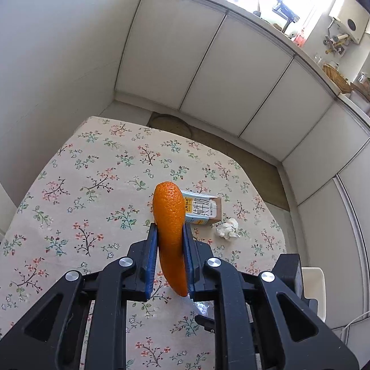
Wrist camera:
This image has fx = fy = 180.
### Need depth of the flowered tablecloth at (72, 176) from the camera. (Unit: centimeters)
28.2 cm

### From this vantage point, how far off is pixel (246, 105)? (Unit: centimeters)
87.0 cm

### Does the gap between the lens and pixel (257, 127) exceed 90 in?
no

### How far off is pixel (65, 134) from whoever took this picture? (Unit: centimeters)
52.1 cm

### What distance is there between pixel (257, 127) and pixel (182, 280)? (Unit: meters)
1.054 m

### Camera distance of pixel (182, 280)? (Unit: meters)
0.111 m

